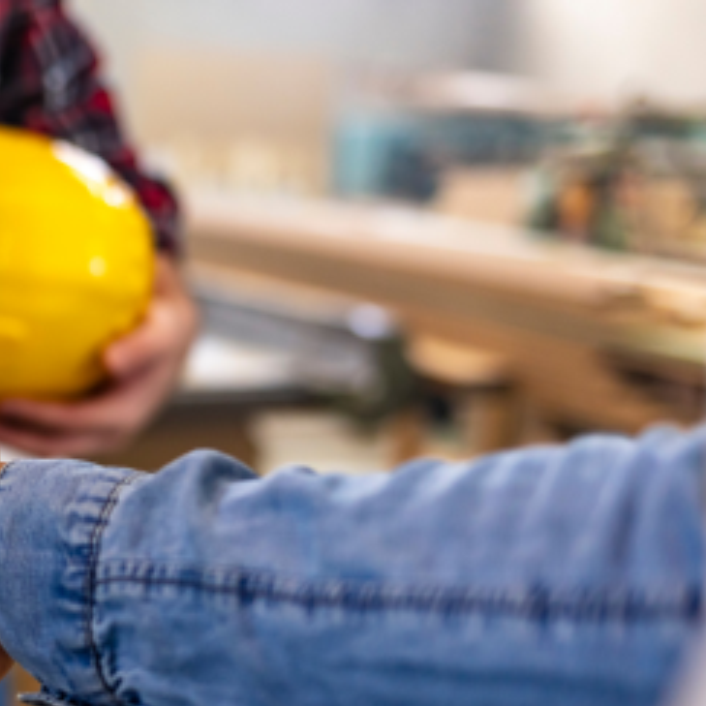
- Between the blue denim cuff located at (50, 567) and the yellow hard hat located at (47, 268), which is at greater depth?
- The yellow hard hat
